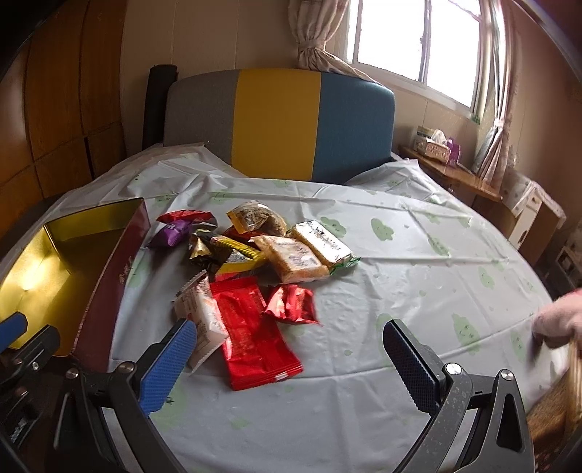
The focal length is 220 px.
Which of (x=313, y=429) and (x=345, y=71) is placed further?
(x=345, y=71)

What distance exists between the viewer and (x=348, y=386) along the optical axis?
16.6 cm

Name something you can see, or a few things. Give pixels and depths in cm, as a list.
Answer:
- purple sweet (171, 233): 26.6 cm
- long red packet (251, 328): 19.1 cm
- wooden side table (451, 175): 78.5 cm
- white packet (204, 313): 17.9 cm
- crumpled red wrapper (291, 304): 20.0 cm
- round table (418, 255): 32.9 cm

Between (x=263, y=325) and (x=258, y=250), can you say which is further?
(x=258, y=250)

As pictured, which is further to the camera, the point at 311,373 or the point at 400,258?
the point at 400,258

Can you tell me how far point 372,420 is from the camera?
0.460 ft

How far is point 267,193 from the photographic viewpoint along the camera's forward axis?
42.8 cm

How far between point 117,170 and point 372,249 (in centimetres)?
83.3

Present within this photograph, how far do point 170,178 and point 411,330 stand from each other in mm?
570

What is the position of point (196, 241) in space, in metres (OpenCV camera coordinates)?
(-0.107, -0.015, 0.244)

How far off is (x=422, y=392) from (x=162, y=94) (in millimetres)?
1361

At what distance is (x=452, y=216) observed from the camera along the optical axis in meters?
0.473

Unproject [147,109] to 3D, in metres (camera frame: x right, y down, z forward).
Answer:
(-0.760, -0.775, 0.830)

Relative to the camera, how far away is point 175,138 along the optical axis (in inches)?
34.00

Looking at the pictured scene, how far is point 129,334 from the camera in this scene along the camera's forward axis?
0.176m

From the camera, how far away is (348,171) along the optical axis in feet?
3.109

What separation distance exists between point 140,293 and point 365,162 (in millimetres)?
994

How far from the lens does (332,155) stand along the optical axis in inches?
36.06
